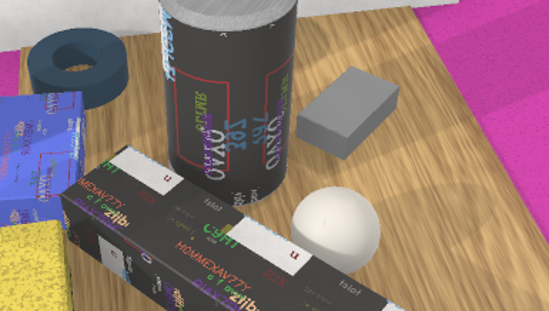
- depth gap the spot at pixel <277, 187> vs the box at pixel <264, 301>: 9.4 centimeters
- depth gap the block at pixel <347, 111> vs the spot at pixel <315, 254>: 8.7 centimeters
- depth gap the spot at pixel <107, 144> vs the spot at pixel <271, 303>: 12.2 centimeters
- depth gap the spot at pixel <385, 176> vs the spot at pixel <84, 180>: 6.3 centimeters
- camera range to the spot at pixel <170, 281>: 38.4 centimeters
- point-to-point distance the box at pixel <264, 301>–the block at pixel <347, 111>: 15.8 centimeters
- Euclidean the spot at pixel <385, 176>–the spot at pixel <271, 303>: 13.8 centimeters
